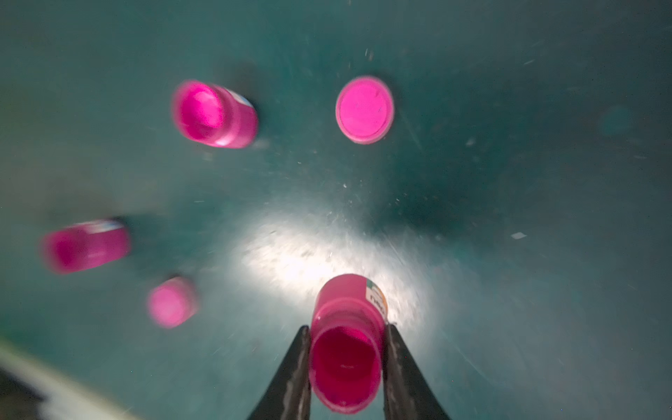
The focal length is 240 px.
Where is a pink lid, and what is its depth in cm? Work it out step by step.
Location: (365, 104)
Opposite edges: (335, 110), (393, 110)
Apparent span = 393 - 335 = 58 px
True span ≈ 3.4 cm
Distance from the camera = focal length * true span / apparent span = 240 * 3.4 / 58 = 14.1 cm
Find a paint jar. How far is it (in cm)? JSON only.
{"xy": [215, 120], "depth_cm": 14.1}
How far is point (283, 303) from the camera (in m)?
0.18
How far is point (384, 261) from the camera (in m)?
0.16
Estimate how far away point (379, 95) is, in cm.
13.4
